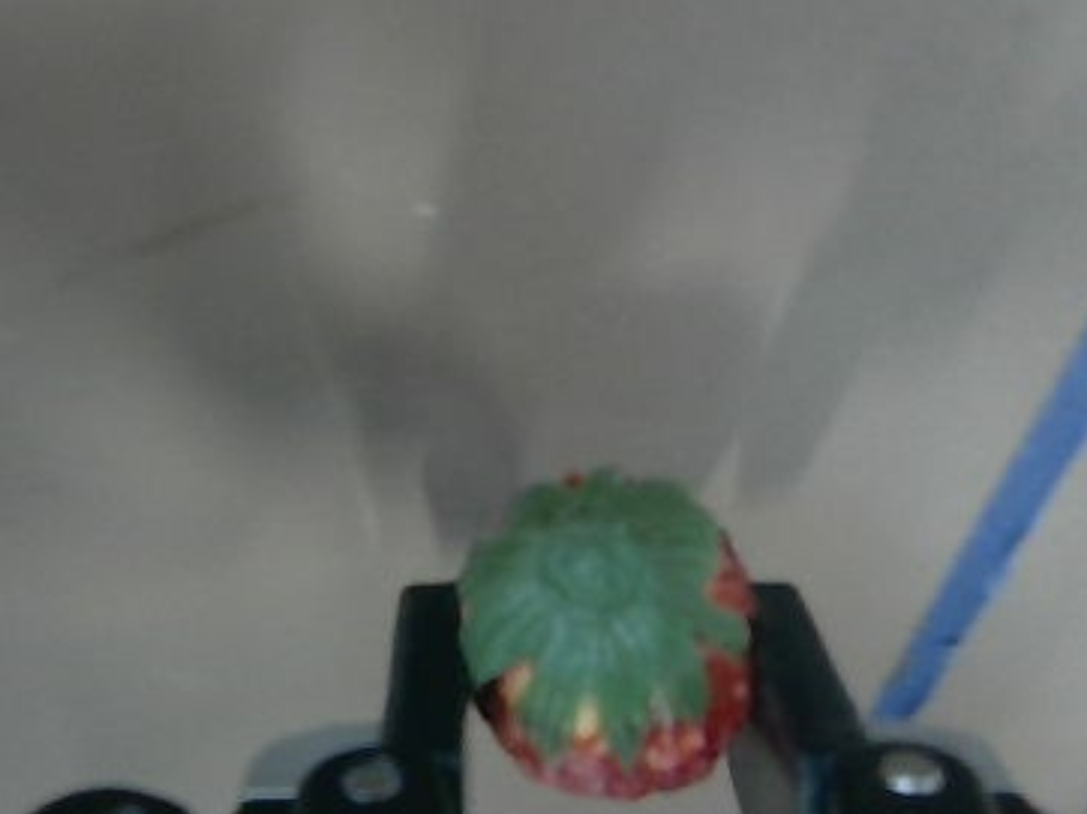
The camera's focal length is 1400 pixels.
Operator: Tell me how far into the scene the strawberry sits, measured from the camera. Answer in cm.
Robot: 13.7 cm
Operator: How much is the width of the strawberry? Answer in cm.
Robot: 2.9 cm
